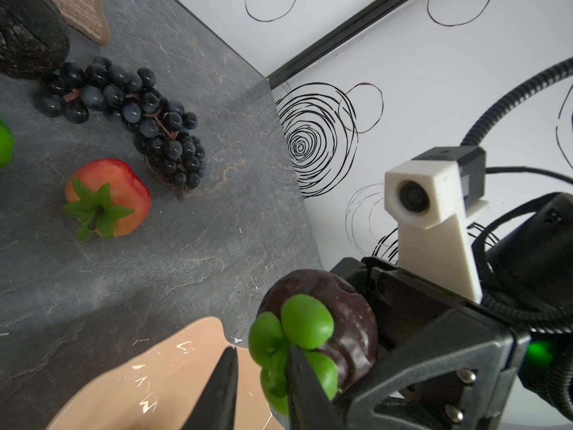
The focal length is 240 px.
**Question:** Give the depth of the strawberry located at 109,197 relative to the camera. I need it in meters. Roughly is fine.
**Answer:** About 0.16 m.

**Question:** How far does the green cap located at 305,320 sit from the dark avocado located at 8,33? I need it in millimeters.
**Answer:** Somewhere around 243 mm.

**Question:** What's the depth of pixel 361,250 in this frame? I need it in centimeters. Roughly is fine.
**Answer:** The camera is 70 cm from pixel 361,250.

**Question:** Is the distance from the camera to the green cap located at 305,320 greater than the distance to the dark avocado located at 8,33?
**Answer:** No.

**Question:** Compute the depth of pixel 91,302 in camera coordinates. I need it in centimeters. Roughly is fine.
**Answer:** Pixel 91,302 sits about 18 cm away.

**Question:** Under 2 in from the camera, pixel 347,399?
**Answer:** No.

